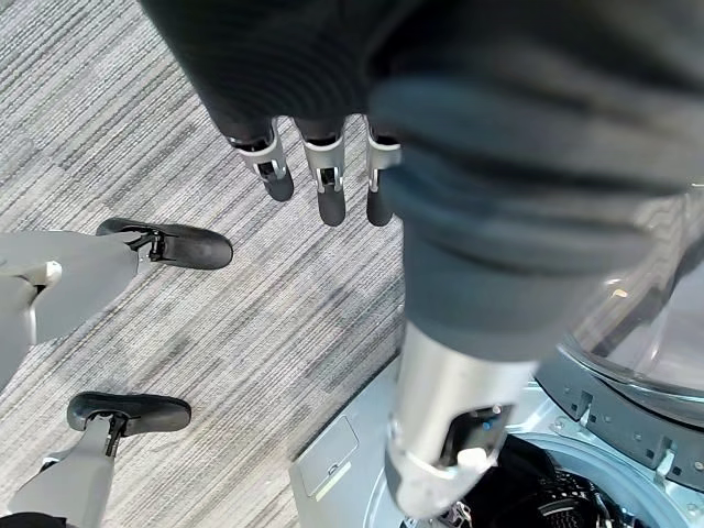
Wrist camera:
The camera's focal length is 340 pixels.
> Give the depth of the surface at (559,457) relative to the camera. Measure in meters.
0.438
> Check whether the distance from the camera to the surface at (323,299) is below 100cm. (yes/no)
yes
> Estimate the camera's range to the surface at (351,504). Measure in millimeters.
538
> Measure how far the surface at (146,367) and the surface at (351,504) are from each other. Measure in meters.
0.396
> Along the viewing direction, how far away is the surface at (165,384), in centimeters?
58.8
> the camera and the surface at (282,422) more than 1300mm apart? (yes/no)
no
